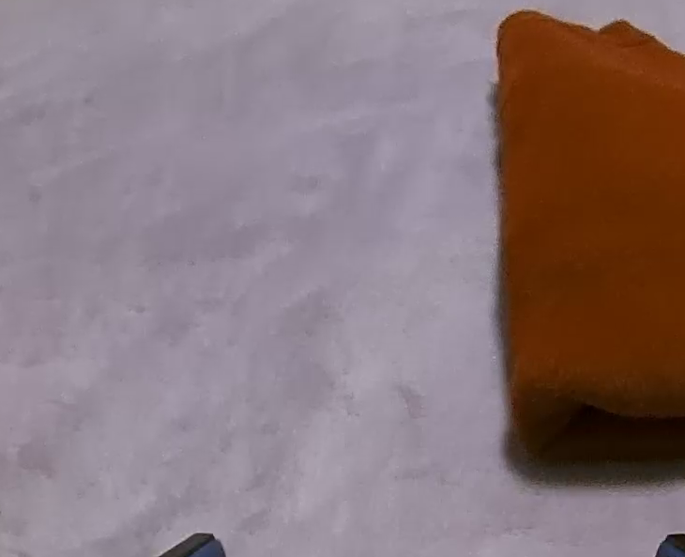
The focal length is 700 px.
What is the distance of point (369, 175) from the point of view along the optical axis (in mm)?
354

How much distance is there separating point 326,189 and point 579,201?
0.467 feet

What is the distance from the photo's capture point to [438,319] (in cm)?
28.3

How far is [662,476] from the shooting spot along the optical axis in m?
0.216

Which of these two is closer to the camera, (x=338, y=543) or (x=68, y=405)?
(x=338, y=543)

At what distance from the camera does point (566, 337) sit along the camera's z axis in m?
0.215

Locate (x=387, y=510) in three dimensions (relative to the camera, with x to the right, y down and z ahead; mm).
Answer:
(14, 78, 230)

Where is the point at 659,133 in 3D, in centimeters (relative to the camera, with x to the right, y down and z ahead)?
(12.4, -6.1, 25.8)

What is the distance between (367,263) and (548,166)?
9.0 cm

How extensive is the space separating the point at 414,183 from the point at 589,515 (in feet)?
0.613

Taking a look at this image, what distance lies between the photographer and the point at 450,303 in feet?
0.941

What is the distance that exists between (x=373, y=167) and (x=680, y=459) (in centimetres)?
20.9

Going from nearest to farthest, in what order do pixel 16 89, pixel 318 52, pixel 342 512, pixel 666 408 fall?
pixel 666 408, pixel 342 512, pixel 318 52, pixel 16 89

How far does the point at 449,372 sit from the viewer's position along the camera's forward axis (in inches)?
10.38

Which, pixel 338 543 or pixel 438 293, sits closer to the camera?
pixel 338 543

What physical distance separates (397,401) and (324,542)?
6.1 cm

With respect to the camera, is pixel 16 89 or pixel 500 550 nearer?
pixel 500 550

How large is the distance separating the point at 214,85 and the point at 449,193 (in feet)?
0.641

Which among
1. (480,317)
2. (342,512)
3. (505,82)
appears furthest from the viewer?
(505,82)

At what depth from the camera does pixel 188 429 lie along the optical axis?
0.877 ft

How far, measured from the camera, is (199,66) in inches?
18.45

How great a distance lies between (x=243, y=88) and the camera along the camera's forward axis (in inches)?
17.17

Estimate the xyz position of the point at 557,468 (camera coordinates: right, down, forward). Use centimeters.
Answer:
(7.3, 6.4, 22.7)
